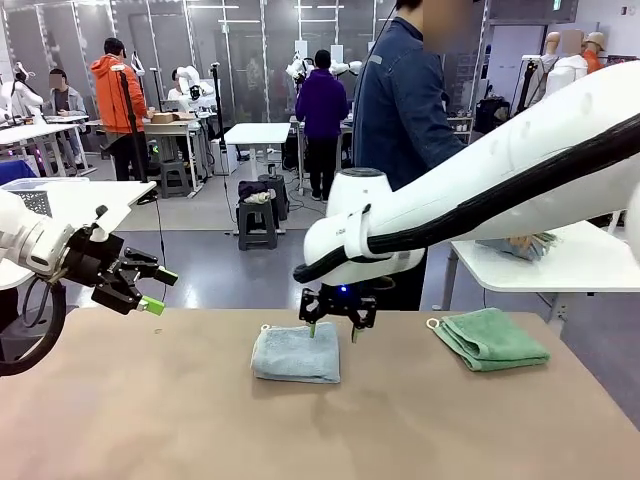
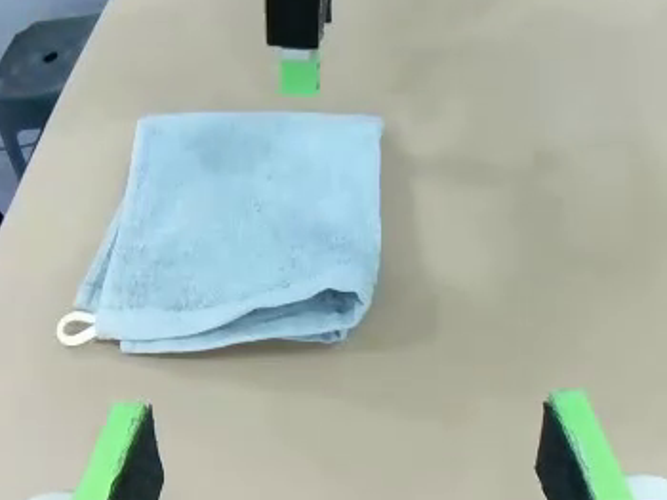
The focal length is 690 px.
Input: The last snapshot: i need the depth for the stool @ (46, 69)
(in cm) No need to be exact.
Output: About 132 centimetres
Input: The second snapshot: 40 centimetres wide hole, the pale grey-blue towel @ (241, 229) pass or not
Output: Yes
